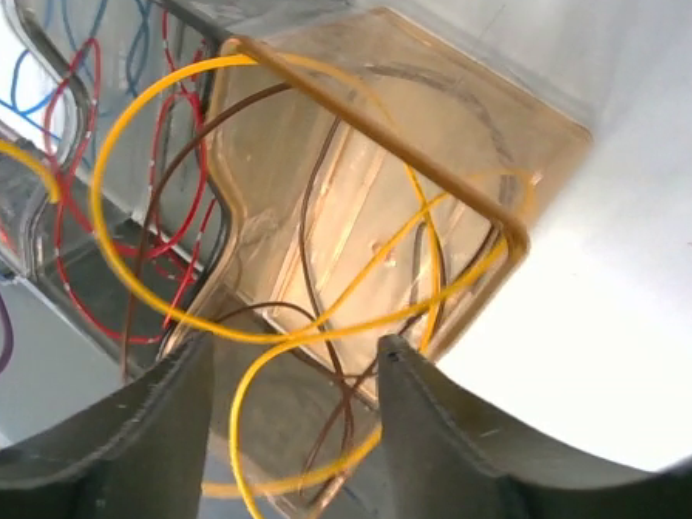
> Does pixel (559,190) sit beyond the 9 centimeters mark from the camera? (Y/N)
Y
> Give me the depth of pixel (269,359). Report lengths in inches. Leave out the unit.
10.8
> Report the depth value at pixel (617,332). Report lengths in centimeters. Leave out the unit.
18.7
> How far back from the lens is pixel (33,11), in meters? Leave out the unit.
0.179
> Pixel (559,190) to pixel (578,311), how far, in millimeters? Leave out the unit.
40
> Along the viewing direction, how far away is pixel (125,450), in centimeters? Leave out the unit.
7.6
